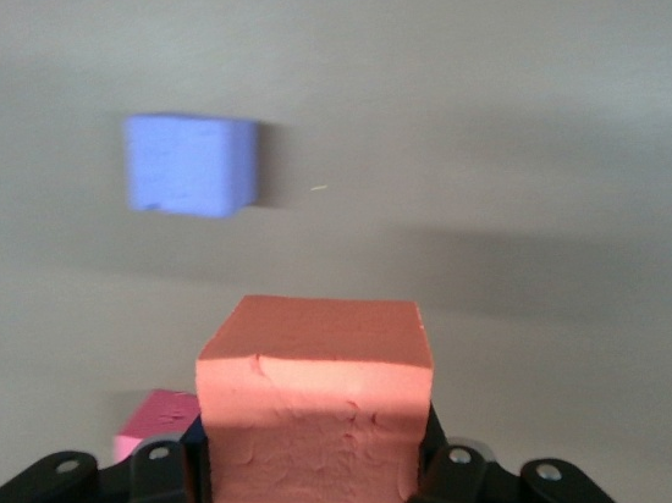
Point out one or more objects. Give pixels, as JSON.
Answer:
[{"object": "red-pink cube", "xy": [159, 425]}]

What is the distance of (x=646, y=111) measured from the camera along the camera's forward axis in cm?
30.0

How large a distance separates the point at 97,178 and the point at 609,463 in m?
0.469

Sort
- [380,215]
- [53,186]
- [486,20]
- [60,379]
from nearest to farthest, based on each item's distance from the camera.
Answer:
[486,20], [380,215], [53,186], [60,379]

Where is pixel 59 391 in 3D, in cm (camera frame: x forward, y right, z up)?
(42.6, -24.6, -12.4)

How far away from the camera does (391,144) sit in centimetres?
32.7

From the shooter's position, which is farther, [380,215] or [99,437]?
[99,437]

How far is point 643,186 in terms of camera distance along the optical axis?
1.032 ft

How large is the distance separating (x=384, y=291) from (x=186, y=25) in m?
0.232

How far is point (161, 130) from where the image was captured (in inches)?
11.16

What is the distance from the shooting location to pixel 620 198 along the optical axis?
0.319 metres

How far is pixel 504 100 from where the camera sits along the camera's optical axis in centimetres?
30.9

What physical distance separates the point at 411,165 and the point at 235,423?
0.804 feet

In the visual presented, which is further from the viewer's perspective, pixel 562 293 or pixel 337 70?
pixel 562 293

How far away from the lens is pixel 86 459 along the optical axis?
4.35 inches

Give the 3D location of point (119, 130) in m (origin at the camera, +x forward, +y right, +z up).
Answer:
(0.347, -0.157, 0.088)

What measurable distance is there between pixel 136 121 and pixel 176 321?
0.172 m

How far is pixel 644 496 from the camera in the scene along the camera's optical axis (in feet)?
1.280
